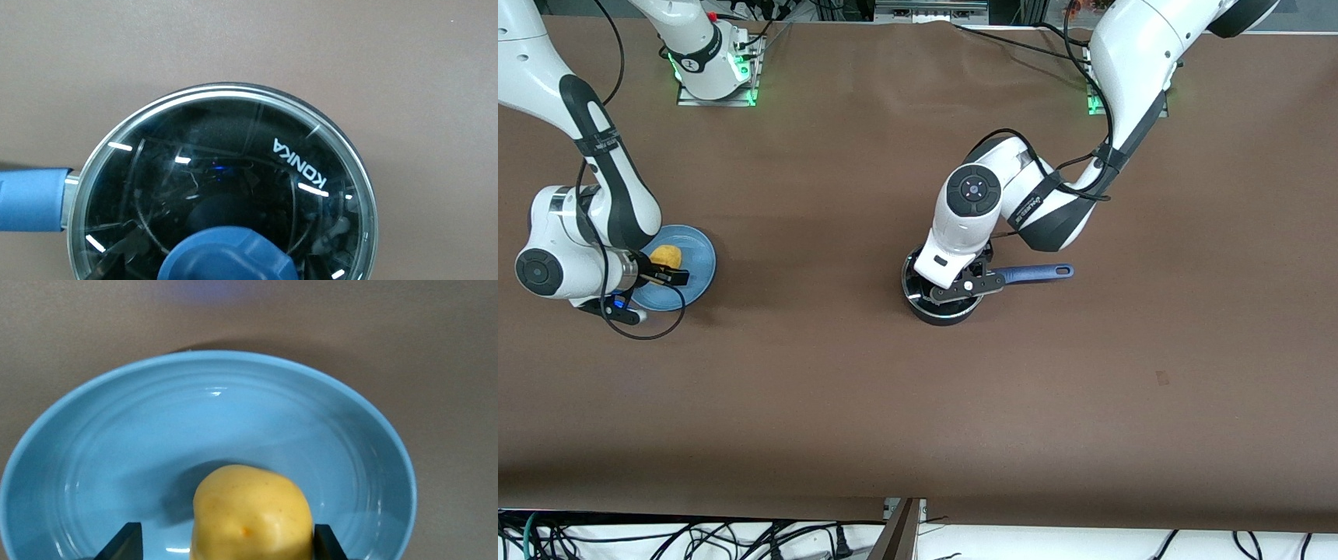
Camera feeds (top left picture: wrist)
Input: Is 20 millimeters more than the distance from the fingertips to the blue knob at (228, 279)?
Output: Nope.
